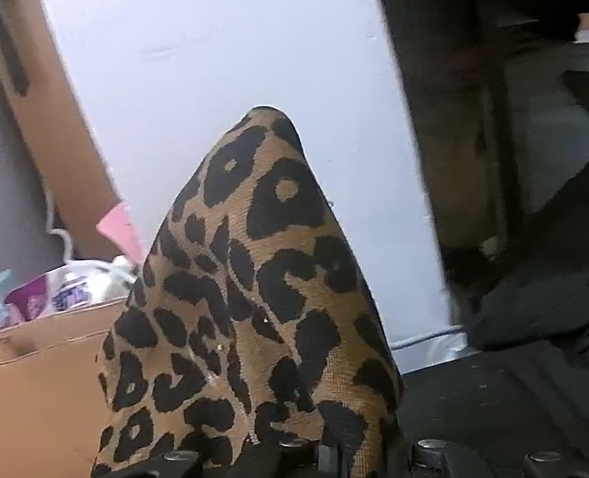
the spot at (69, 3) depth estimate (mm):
354
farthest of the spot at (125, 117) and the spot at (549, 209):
spot at (549, 209)
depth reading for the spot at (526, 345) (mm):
440
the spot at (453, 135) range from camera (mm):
630
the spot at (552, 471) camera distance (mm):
71
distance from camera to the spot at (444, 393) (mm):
430
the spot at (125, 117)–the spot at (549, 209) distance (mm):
449
